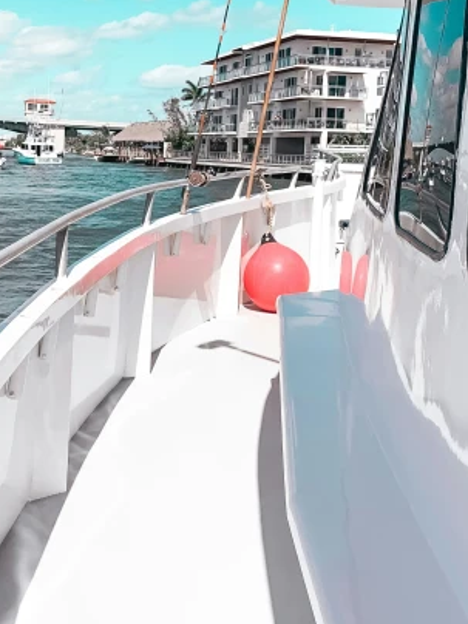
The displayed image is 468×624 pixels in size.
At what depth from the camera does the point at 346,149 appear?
31.8ft

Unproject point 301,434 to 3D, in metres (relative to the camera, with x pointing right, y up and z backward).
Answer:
(0.21, -0.38, -2.71)

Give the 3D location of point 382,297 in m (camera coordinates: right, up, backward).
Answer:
(0.49, 0.05, -2.83)

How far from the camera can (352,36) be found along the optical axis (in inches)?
2118

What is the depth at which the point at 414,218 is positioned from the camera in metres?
2.46

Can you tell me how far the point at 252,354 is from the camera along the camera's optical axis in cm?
532

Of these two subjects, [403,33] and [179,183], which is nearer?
[403,33]

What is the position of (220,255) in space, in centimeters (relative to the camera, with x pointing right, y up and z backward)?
(-10, 42, -620)

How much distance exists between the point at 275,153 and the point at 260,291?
57.2 meters

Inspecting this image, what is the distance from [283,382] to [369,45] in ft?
207

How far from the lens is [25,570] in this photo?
8.73ft

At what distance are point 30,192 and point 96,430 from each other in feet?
132

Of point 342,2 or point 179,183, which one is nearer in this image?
point 342,2

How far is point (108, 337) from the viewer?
4.27 m

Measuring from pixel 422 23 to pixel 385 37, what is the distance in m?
59.1

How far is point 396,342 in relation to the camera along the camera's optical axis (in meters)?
2.48

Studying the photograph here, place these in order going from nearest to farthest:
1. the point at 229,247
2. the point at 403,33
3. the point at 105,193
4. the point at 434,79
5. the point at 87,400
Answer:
the point at 434,79 < the point at 403,33 < the point at 87,400 < the point at 229,247 < the point at 105,193

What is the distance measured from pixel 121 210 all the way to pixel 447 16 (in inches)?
1247

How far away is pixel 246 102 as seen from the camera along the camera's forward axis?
211ft

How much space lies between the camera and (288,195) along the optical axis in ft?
23.7

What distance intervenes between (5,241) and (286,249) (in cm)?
1643

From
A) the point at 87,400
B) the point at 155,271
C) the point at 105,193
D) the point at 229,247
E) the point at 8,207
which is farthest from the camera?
the point at 105,193
